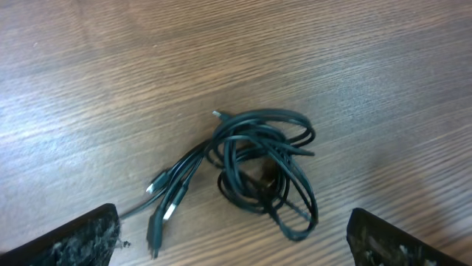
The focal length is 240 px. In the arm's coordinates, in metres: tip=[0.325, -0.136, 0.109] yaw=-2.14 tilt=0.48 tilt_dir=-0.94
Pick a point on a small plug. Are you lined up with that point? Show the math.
Small plug: at (158, 183)
Spot straight below the gripper: (209, 169)
Error right in the image: about -0.043 m
Error up in the image: about -0.010 m
Image right, in the arm's axes = (cos(yaw), sin(yaw)) = (cos(-2.14), sin(-2.14)) = (-0.539, -0.842)
Image up, in the arm's axes = (-sin(yaw), cos(yaw)) = (0.842, -0.539)
Move = error right * image right + error up * image up = -0.043 * (-0.539, -0.842) + (-0.010) * (0.842, -0.539) = (0.015, 0.042) m
New position = tip + move = (0.325, -0.136) + (0.015, 0.042) = (0.340, -0.094) m
Length of the move = sqrt(0.015^2 + 0.042^2) = 0.045 m
Lined up (within 0.02 m)? 0.045 >= 0.02, so no
